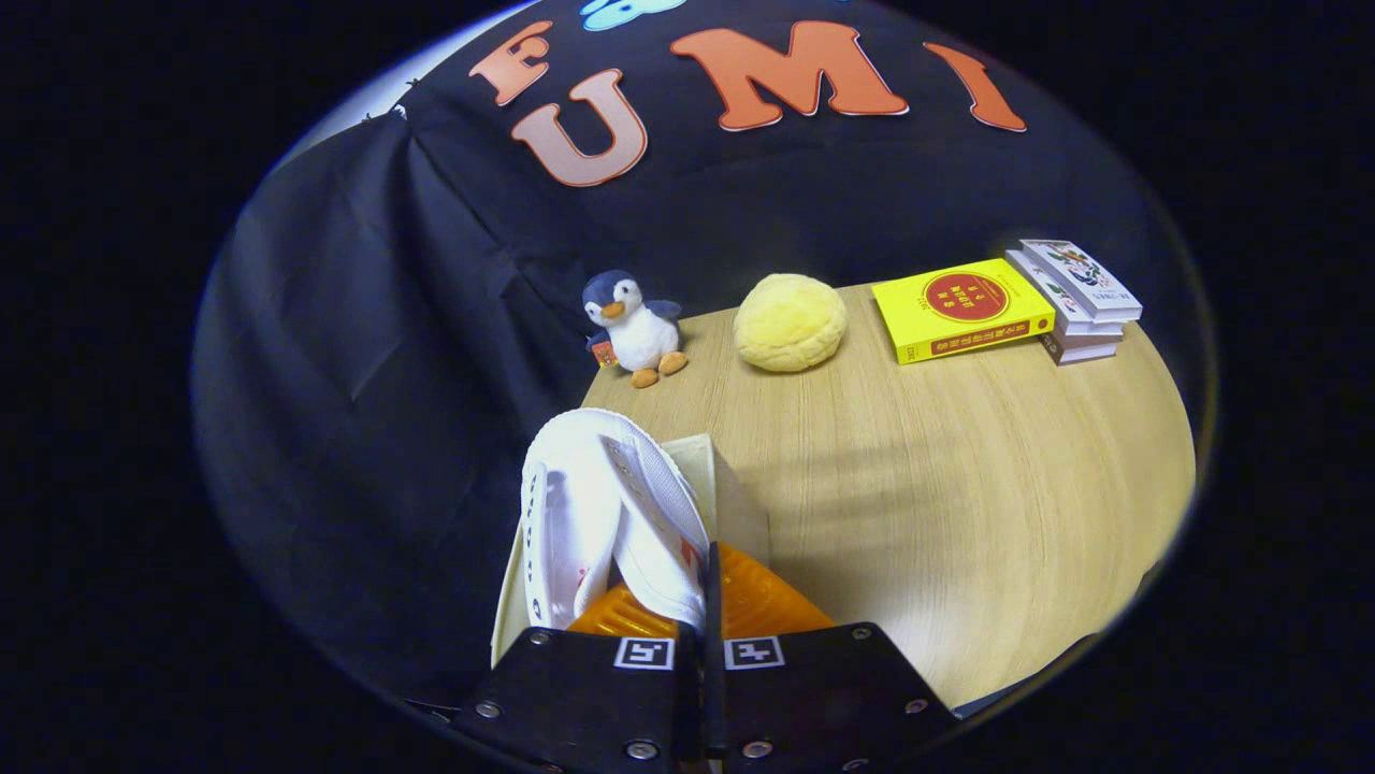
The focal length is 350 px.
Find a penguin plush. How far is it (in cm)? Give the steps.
Location: (637, 320)
Edges: (599, 332), (676, 323)
Apparent size = √((676 - 599)² + (332 - 323)²) = 78 px
Real size ≈ 13.6 cm
Depth = focal length × real size / apparent size = 350 × 13.6 / 78 = 61.0 cm
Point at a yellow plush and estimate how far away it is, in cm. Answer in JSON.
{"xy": [790, 318], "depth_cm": 43.9}
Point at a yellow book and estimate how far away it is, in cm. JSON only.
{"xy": [967, 307], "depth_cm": 38.0}
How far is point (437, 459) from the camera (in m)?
0.666
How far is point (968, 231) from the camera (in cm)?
43.5
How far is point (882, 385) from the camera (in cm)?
42.5
